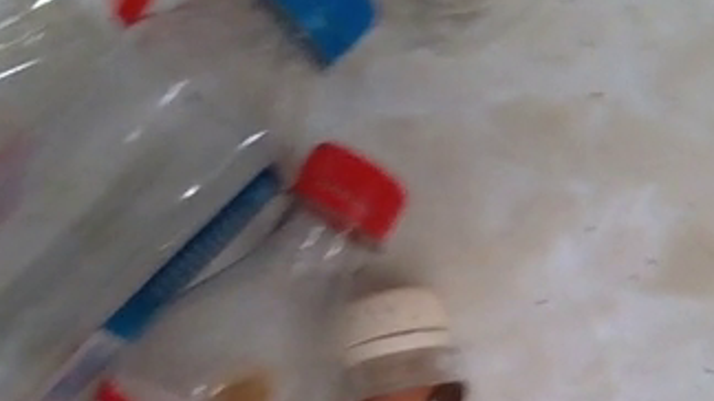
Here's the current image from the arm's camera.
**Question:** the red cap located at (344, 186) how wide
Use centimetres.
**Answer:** The red cap located at (344, 186): about 1.9 cm.

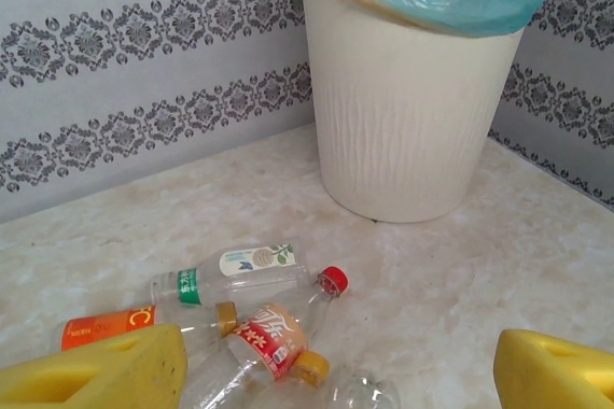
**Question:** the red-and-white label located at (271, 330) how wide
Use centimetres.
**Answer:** The red-and-white label located at (271, 330): about 5.2 cm.

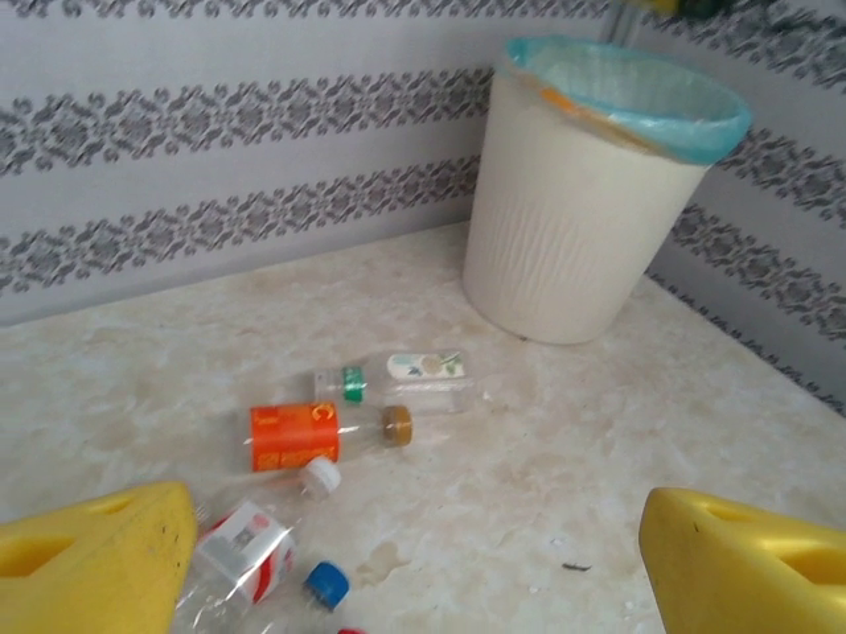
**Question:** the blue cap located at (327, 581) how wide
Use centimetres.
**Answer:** The blue cap located at (327, 581): about 3.1 cm.

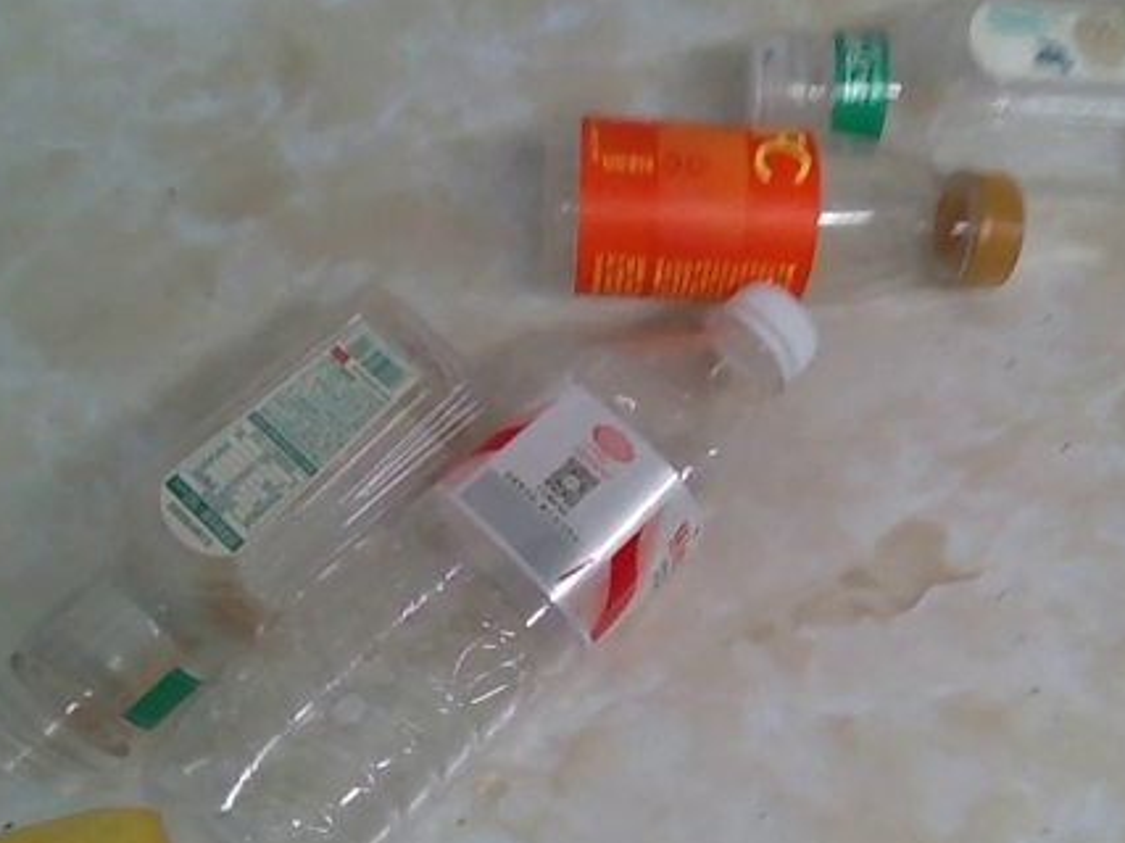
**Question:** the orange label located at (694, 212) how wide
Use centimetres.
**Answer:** The orange label located at (694, 212): about 5.2 cm.

